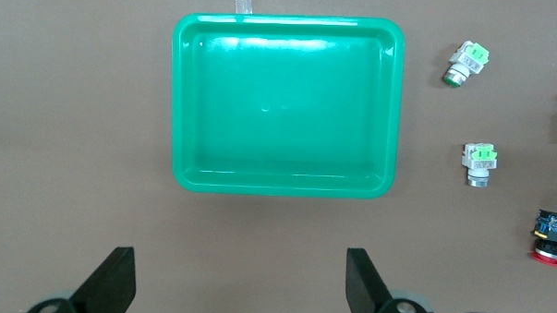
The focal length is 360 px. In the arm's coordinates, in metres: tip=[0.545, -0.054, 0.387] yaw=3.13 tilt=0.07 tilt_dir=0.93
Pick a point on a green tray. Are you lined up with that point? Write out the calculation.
Green tray: pixel (284, 116)
Going straight down, the gripper lands at: (268, 122)
Gap right in the picture ≈ 0.026 m
Gap up in the picture ≈ 0.009 m
Picture right, in the arm's axes = (cos(yaw), sin(yaw)) = (cos(3.13), sin(3.13)) = (-1.000, 0.012)
Picture up, in the arm's axes = (-sin(yaw), cos(yaw)) = (-0.012, -1.000)
Move = gap right × picture right + gap up × picture up = 0.026 × (-1.000, 0.012) + 0.009 × (-0.012, -1.000) = (-0.026, -0.009) m
Target = tip + move = (0.545, -0.054) + (-0.026, -0.009) = (0.519, -0.063) m
Distance to move = √((-0.026)² + (-0.009)²) = 0.028 m
Lined up (within 0.02 m)? 0.028 ≥ 0.02, so no
